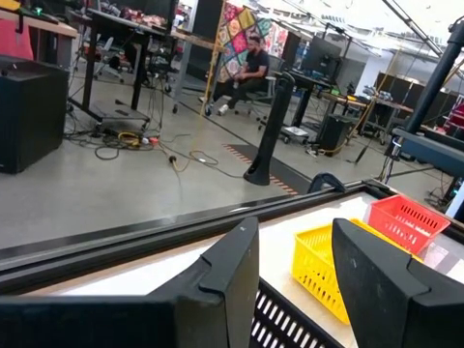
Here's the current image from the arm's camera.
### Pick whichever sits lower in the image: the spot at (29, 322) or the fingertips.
The spot at (29, 322)

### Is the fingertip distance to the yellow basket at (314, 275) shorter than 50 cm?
Yes

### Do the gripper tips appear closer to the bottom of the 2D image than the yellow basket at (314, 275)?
No

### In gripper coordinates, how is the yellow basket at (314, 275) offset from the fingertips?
Right: 4.1 cm; down: 17.0 cm; forward: 19.9 cm

